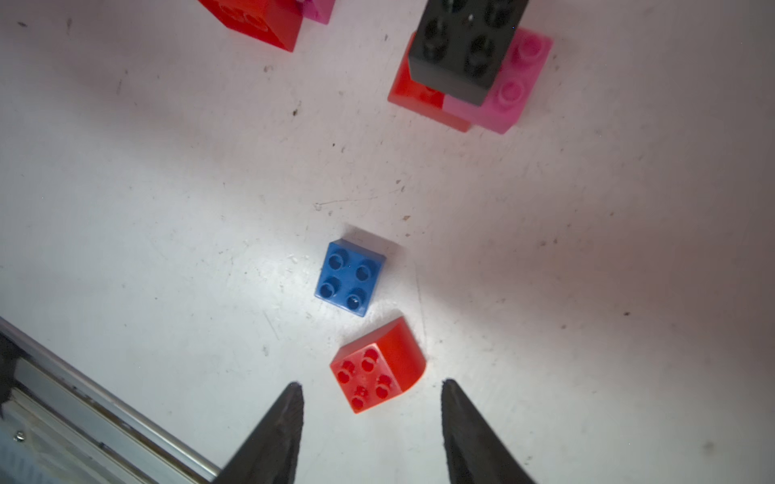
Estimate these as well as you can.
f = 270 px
[request] Can you see whether the table located at 125,209 or the loose red lego located at 378,367 is farther from the camera? Reply in plain English.
[reply] I'd go with the table.
[request] Before the grasp: does the blue lego located at 351,276 fit within a 0.6 inches grip aperture?
[reply] No
[request] Estimate how far from the lens the blue lego located at 351,276 is. Reply in plain English.
[reply] Close to 6.1 inches.
